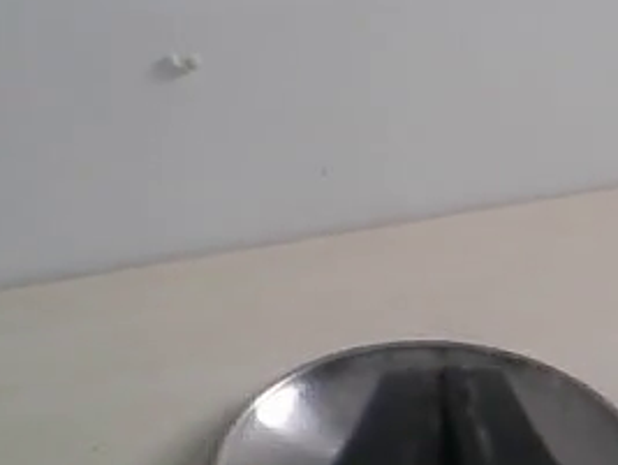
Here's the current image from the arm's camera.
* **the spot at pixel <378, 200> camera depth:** 74.0 cm
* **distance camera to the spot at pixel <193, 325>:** 65.7 cm
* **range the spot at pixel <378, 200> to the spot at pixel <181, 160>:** 13.5 cm
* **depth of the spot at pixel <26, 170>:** 65.6 cm
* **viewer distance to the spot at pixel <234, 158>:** 69.2 cm
